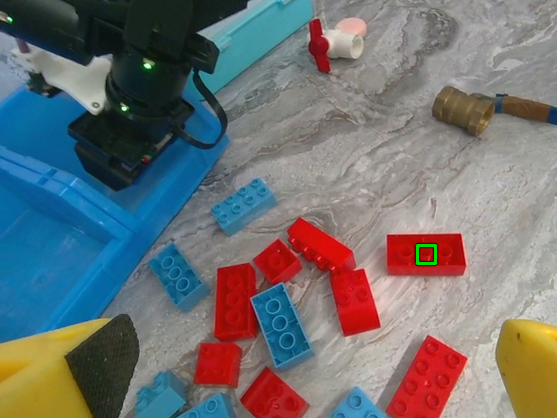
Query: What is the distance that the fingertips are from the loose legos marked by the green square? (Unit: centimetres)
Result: 24.8 centimeters
